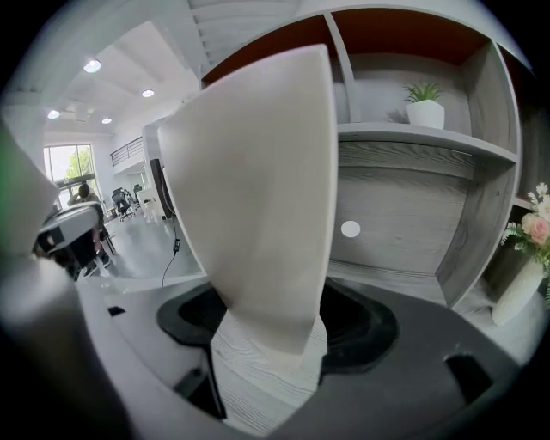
Input: camera to the point at [163, 230] distance pls
[centimeters] A rough figure will do.
Output: I'd estimate 202 cm.
Input: What's the straight distance from the point at [329, 261] over to the point at [374, 208]? [centimeters] A rough figure will do.
Output: My estimate is 21 cm.
Input: Which object lies further away from the lens, the point at [329, 261] or the point at [374, 208]?
Output: Probably the point at [329, 261].
Input: From this vantage point, how far off is the point at [154, 205]? [centimeters] A rough figure will do.
Output: The point at [154, 205] sits about 239 cm away.
Input: Is the point at [346, 155] at less than 60 cm from the camera? Yes or no?
Output: Yes
Input: Report the depth value at the point at [394, 206]. [centimeters] A rough figure will do.
Output: Close to 24 cm.
Input: Depth estimate for the point at [393, 198], please. [centimeters] A rough figure will do.
Output: 23 cm.
Input: How far is the point at [346, 155] located from the point at [154, 205]? [centimeters] A rough figure will do.
Output: They're about 368 cm apart.
